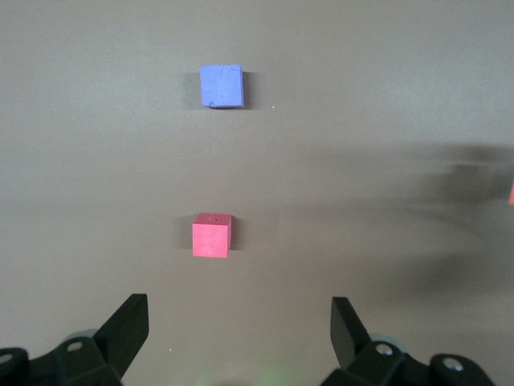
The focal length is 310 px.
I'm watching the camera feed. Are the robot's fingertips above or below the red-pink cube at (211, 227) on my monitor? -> below
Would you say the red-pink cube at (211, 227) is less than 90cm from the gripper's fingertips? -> yep
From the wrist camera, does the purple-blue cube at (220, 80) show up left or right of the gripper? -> left
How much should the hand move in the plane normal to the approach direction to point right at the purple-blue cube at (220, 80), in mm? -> left: 49 and up: 209
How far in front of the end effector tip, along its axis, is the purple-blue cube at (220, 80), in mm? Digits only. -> 322
